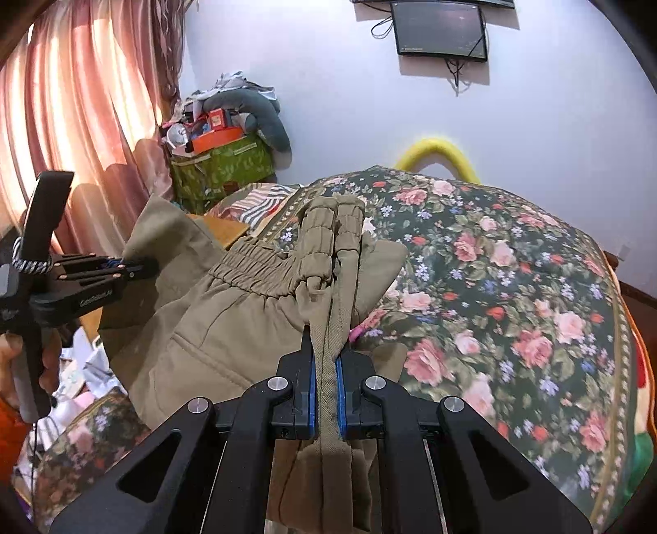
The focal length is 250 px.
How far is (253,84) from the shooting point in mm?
1153

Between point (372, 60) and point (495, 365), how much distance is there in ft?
4.245

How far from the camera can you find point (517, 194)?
3.034 feet

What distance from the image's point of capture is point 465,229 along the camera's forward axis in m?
0.412

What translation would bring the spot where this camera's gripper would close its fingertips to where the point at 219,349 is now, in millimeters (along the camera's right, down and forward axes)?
(-66, 13, 20)

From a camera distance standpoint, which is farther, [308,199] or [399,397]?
[308,199]

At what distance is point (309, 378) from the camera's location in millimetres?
80

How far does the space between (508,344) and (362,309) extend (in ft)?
0.836

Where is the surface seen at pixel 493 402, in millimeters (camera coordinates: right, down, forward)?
(174, 131, 187)

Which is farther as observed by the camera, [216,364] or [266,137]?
[266,137]

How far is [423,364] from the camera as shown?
218 millimetres

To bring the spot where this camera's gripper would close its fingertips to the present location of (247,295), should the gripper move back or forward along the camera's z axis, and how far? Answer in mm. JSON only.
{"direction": "forward", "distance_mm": 51}

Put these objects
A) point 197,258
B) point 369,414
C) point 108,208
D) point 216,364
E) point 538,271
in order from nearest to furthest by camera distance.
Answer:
point 369,414 < point 216,364 < point 197,258 < point 538,271 < point 108,208

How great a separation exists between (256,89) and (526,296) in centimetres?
156.4

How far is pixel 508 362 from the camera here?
0.224 metres

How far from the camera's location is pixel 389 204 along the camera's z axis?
48.3 cm

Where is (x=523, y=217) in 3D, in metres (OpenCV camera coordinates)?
(0.393, -0.106, 0.369)

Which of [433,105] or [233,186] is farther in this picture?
[233,186]

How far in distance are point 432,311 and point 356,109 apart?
1180mm

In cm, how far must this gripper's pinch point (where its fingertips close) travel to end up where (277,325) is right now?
3.7

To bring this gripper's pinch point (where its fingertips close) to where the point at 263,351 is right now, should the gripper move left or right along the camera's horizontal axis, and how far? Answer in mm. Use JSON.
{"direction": "left", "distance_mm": 35}

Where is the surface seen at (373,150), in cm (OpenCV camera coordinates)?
(27.4, -64.4, 120.7)

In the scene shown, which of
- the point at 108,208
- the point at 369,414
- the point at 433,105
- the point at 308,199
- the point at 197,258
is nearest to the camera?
the point at 369,414

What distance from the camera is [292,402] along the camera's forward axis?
0.230 feet

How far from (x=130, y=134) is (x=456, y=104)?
6.097 feet

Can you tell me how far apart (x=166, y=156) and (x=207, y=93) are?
0.511 metres

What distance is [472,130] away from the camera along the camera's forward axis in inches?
34.55
